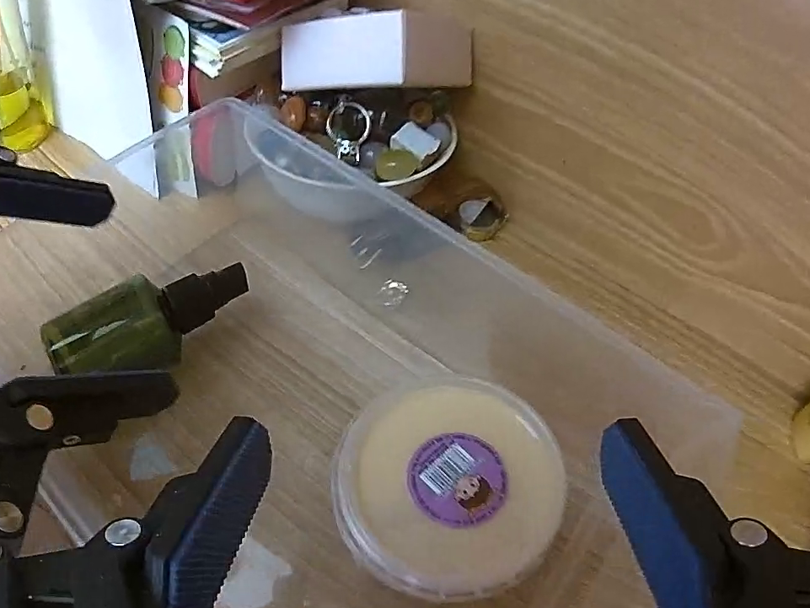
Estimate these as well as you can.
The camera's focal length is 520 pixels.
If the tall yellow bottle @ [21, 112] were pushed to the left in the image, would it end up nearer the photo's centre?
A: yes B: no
B

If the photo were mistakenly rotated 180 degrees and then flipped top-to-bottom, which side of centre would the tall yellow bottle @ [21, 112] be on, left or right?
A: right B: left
A

